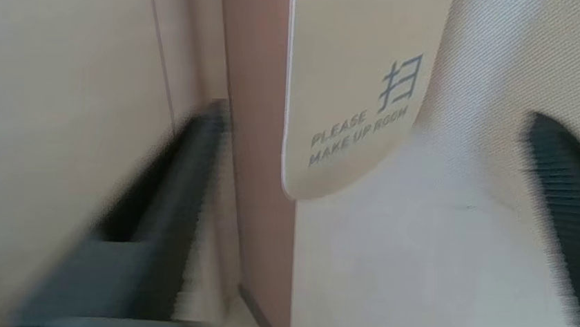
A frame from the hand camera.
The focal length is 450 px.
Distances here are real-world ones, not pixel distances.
[INFO] the spot at (x=561, y=52) → the spot at (x=453, y=137) length: 80 millimetres
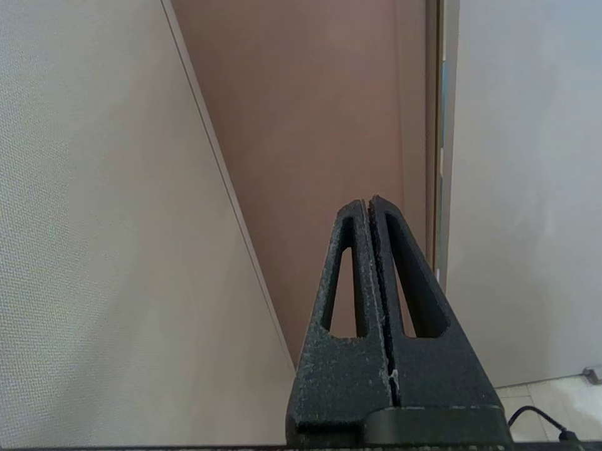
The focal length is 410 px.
[INFO] the spot at (x=185, y=402) → the spot at (x=494, y=275) length: 493 millimetres
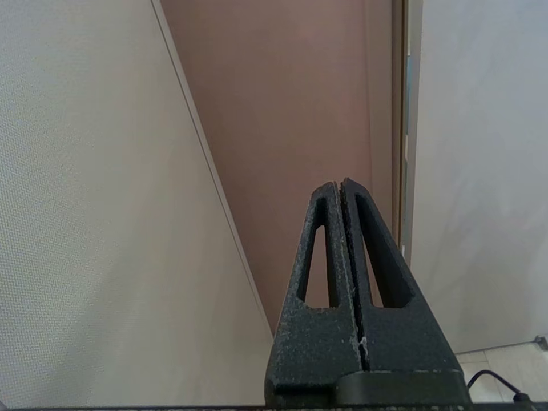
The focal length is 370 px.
[INFO] the spot at (x=98, y=83) → the spot at (x=132, y=65) length: 69 millimetres
